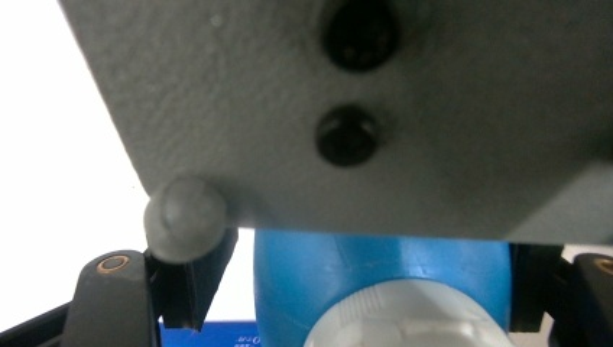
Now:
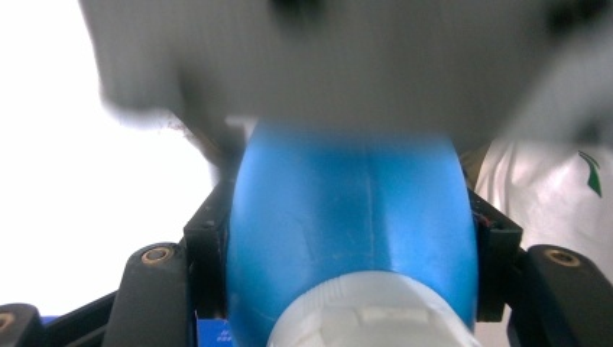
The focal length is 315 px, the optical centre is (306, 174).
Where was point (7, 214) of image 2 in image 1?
[19, 223]
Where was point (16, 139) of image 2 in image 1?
[21, 146]
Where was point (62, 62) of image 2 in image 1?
[63, 64]
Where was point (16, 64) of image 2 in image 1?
[15, 67]
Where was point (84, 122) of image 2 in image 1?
[90, 126]
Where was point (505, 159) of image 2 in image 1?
hidden
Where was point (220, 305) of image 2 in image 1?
on the gripper
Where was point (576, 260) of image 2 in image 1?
on the gripper
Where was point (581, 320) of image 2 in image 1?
on the gripper
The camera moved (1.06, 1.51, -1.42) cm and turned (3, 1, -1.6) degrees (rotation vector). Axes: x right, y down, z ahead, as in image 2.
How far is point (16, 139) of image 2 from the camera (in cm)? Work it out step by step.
Match in image 1: (21, 146)
Lens distortion: small
With the camera's turn undone = (21, 146) rotated by (-3, -1, 1.6) degrees = (13, 154)
Parallax in y = 154 − 139 = 15 px
Pixels from centre = 154 − 174 = -20 px
Depth = (focal length × move down − pixels from centre × move ahead) / parallax = (315 × 1.51 − (-20) × (-1.42)) / 15 = (475.65 − 28.4) / 15 = 447.25 / 15 = 29.8 cm
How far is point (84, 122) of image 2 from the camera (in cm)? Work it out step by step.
Match in image 1: (90, 126)
Lens distortion: small
With the camera's turn undone = (90, 126) rotated by (-3, -1, 1.6) degrees = (85, 136)
Parallax in y = 136 − 122 = 14 px
Pixels from centre = 136 − 174 = -38 px
Depth = (focal length × move down − pixels from centre × move ahead) / parallax = (315 × 1.51 − (-38) × (-1.42)) / 14 = (475.65 − 53.96) / 14 = 421.69 / 14 = 30.1 cm
